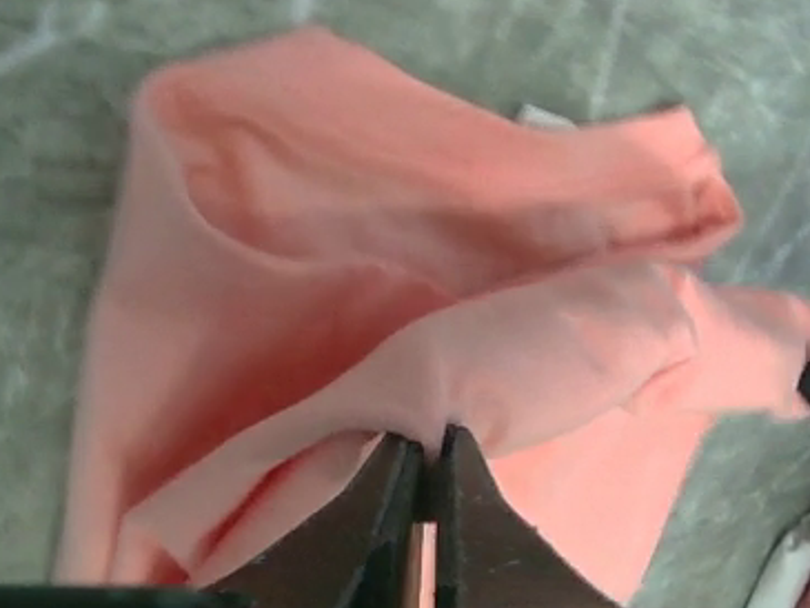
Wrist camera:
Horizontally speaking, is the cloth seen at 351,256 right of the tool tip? Nope
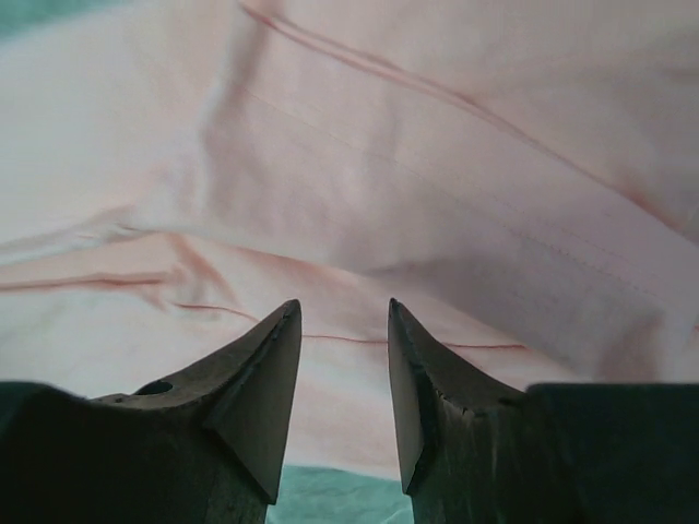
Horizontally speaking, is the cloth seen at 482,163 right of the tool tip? Yep
